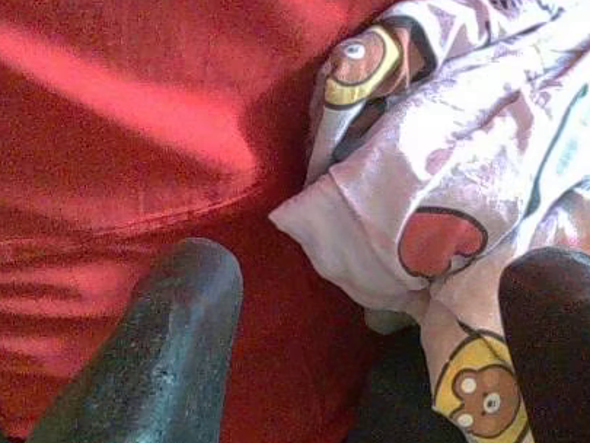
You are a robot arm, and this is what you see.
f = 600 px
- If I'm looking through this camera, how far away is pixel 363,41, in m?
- 0.355 meters.
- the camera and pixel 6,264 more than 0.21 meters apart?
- Yes.
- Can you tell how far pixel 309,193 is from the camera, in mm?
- 378 millimeters.
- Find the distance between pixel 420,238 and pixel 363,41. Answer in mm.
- 128 millimeters.
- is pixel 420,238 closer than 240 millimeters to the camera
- No.
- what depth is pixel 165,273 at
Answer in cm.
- 8.8 centimeters.
